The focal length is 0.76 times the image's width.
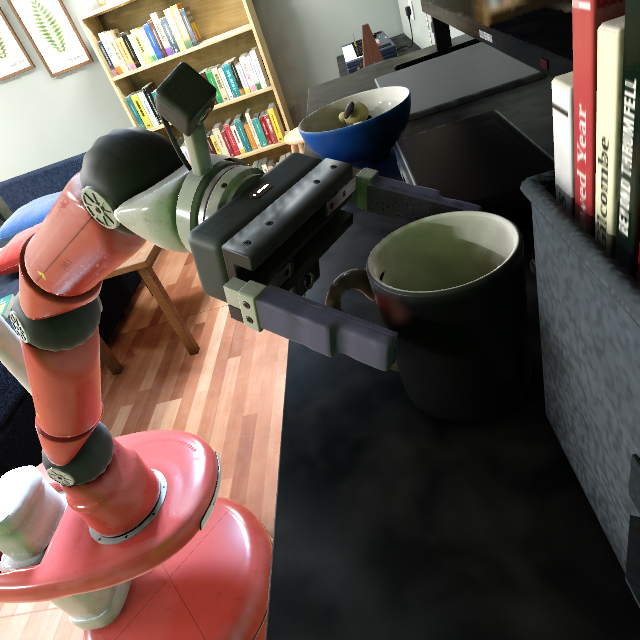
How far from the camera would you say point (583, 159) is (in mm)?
161

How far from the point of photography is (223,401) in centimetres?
188.5

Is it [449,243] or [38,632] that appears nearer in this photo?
[449,243]

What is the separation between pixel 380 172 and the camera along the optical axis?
0.62 m

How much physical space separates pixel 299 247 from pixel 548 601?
213 mm

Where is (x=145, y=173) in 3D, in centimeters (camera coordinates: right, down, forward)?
(-11.7, -9.8, 33.1)

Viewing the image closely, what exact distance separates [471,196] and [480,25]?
1.182 ft

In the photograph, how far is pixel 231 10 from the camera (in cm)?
285.6

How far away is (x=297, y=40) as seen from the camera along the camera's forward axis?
9.731ft

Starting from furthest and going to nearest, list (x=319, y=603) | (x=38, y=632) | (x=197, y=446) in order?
1. (x=38, y=632)
2. (x=197, y=446)
3. (x=319, y=603)

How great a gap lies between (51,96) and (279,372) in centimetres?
256.4

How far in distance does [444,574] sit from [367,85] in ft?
3.26

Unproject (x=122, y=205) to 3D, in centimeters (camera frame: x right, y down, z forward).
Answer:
(-13.2, -7.6, 32.9)

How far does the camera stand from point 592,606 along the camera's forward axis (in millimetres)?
196

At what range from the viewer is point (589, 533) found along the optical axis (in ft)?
0.71

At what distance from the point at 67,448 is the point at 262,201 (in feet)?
2.26

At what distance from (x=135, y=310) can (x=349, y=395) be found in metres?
2.62

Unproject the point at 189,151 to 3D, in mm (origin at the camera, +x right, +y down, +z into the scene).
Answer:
(-75, -97, 285)

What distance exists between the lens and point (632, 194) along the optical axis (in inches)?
5.32

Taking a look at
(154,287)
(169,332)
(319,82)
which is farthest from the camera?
(319,82)

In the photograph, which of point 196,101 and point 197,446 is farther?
point 197,446

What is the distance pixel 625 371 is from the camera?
0.475 ft
